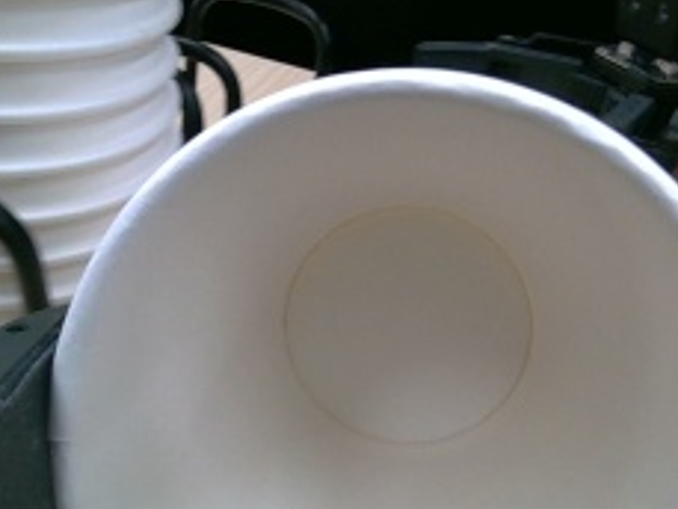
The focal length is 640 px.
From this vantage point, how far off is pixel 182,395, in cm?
7.8 cm from the camera.
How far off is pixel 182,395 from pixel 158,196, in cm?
3.0 cm or so.
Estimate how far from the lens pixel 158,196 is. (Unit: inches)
2.4 in from the camera.
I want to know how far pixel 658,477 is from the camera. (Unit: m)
It's about 0.068 m away.
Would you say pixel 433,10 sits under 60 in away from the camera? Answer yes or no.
Yes
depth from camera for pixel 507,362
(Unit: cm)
About 9.4 cm from the camera.
